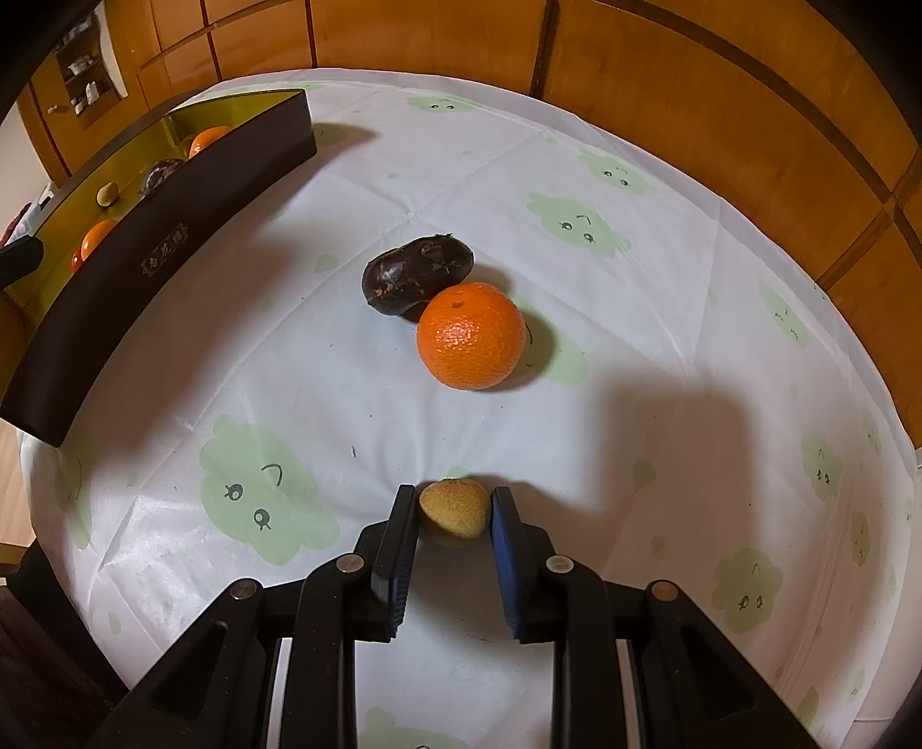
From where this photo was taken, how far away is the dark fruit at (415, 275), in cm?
Somewhere near 12.3 centimetres.
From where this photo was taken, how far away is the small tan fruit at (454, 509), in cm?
Somewhere near 10.7 centimetres.
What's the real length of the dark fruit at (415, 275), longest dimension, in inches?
Somewhere around 1.7 inches.
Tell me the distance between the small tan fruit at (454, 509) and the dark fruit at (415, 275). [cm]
Straight line: 8.3 centimetres.
